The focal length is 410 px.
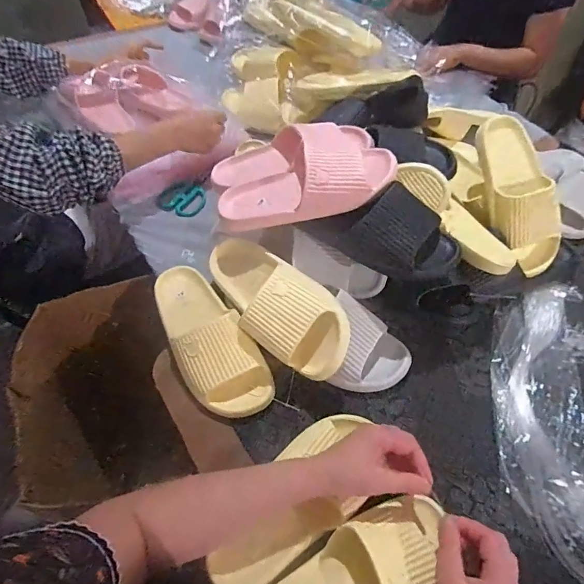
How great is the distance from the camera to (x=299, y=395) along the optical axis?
1.837 feet

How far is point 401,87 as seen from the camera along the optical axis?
0.785 meters

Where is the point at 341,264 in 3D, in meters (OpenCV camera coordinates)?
(0.073, -0.040, 0.614)

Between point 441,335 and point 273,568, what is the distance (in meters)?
0.382

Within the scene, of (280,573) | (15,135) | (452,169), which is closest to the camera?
(280,573)

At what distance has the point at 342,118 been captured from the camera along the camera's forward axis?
2.639 feet

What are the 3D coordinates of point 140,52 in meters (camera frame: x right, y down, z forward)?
(-0.362, -0.571, 0.985)

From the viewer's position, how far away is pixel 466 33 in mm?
1252

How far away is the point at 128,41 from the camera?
104.4 centimetres

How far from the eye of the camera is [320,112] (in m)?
0.850

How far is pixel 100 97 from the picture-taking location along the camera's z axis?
0.807 m

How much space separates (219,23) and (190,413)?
1.022 metres

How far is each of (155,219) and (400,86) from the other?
0.519 m

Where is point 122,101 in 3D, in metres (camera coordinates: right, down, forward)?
(-0.342, -0.382, 0.828)

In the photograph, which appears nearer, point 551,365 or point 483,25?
point 551,365

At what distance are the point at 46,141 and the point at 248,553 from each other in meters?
0.606

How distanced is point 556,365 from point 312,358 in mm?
377

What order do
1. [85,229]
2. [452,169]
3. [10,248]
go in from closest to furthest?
[452,169]
[10,248]
[85,229]

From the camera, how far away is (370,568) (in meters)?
0.396

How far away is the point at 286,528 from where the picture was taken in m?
0.447

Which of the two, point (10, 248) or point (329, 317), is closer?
point (329, 317)

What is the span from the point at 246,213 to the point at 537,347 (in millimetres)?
486

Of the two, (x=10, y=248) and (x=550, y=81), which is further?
(x=550, y=81)
